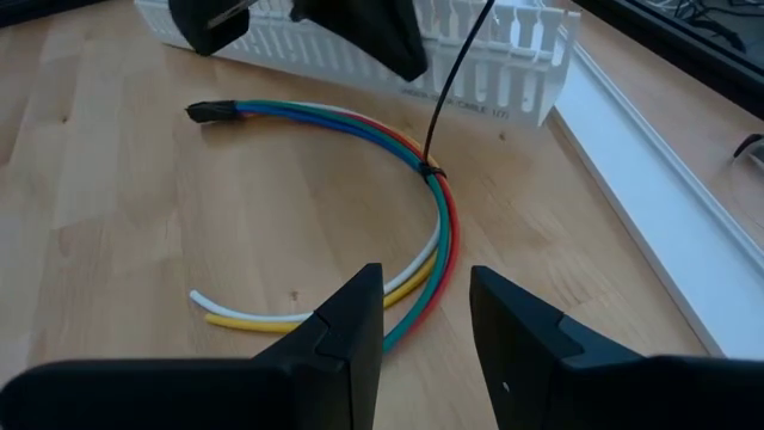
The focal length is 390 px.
Vector, fingertips to the long white strip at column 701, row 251, camera axes x right, y down, z forward, inches.
(6.3, 0.0, 3.8)
With the camera at the origin and axes x right, y down, z forward, what are the coordinates of the white slotted duct in inches?
(2.9, -3.2, 8.9)
